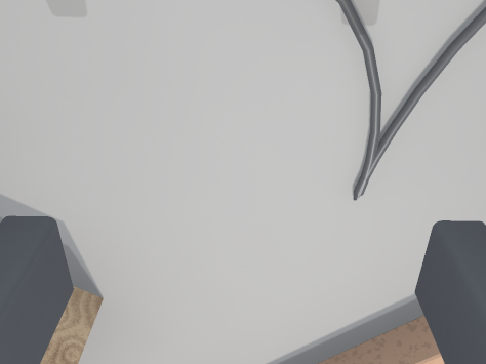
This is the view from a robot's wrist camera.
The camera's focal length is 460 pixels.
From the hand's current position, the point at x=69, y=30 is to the left.
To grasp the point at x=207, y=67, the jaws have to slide left.
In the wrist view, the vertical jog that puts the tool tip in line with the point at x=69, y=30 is 1.1 in up.
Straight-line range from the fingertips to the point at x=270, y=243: 3.3 in.
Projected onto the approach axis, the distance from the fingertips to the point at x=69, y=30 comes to 2.7 in.
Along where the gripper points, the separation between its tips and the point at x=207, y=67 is 2.6 in.
